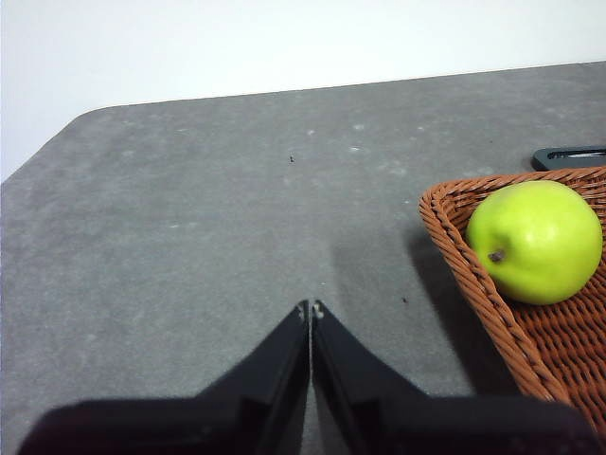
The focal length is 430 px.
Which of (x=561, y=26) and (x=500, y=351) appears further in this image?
(x=561, y=26)

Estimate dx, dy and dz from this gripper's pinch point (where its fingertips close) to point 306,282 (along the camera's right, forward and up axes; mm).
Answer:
(-3, 193, -14)

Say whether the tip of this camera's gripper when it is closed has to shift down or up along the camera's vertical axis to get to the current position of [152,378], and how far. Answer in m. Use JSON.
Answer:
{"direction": "down", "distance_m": 0.064}

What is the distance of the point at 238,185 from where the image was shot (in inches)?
18.12

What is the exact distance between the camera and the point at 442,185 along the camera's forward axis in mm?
303

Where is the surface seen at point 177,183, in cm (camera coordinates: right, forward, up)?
(-14.6, 47.4, 4.9)

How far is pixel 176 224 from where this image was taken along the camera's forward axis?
0.404m

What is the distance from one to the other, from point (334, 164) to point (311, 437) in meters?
0.321

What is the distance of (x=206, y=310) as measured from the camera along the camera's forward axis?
1.006 feet

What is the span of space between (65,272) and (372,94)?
0.517 meters

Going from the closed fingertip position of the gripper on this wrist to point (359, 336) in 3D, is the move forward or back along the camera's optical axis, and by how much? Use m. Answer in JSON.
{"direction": "forward", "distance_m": 0.145}

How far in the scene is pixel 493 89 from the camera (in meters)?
0.668

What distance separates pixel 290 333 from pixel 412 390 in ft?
0.117

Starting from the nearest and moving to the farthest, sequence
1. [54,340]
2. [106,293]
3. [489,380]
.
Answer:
[489,380], [54,340], [106,293]

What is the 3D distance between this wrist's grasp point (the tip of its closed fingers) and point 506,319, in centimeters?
11.1

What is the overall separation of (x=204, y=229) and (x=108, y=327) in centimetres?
12.3

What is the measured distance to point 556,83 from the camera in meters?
0.668

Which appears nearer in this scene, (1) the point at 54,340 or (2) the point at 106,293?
(1) the point at 54,340

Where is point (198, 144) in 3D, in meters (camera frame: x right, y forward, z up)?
(-0.146, 0.563, 0.109)

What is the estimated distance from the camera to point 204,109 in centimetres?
68.5

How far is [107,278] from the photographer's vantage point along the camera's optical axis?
0.344 metres

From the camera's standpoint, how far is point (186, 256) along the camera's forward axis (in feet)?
1.186

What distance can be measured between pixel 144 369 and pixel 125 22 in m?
0.578

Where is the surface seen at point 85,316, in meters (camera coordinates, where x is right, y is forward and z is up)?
(-0.161, 0.310, -0.063)

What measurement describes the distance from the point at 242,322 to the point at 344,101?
1.535 feet

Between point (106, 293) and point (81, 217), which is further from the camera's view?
point (81, 217)

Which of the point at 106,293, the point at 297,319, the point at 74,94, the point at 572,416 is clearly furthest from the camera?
the point at 74,94
